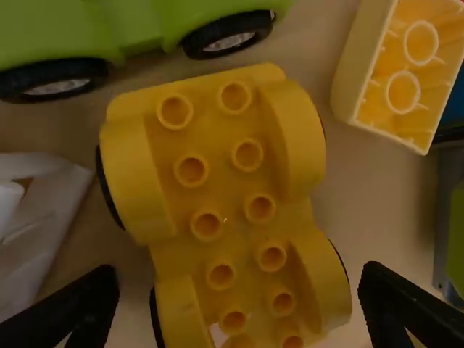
Prompt: If you sort the green car at column 130, row 29 and the yellow brick at column 406, row 72 by negative x ascending, which is at index 0, the yellow brick at column 406, row 72 or the green car at column 130, row 29? Format: JSON
Response: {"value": "the yellow brick"}

Prompt: If the robot grabbed the yellow brick at column 406, row 72 when it meant to grab the green car at column 130, row 29, did it err to the right or left? Format: JSON
Response: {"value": "right"}

